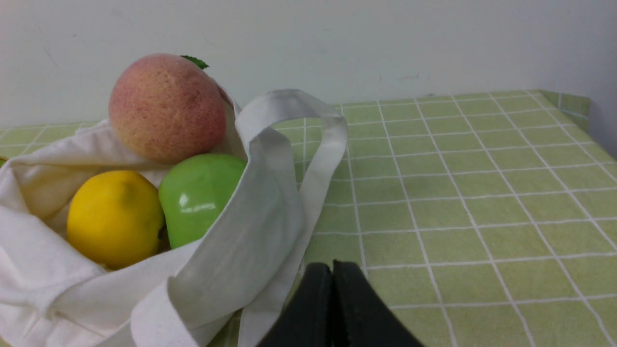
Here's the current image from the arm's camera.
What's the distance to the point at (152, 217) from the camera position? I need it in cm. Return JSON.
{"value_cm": 29.5}
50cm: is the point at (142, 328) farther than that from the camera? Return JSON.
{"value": false}
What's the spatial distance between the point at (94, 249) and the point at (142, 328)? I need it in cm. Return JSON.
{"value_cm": 9.4}
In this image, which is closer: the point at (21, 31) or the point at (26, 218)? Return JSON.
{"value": "point at (26, 218)"}
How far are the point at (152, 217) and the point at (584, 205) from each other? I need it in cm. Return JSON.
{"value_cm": 35.1}
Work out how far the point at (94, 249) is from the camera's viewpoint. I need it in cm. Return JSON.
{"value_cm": 28.3}
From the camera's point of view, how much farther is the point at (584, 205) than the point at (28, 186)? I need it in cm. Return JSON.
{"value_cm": 8.2}
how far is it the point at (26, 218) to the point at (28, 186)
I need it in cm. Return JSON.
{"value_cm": 4.2}
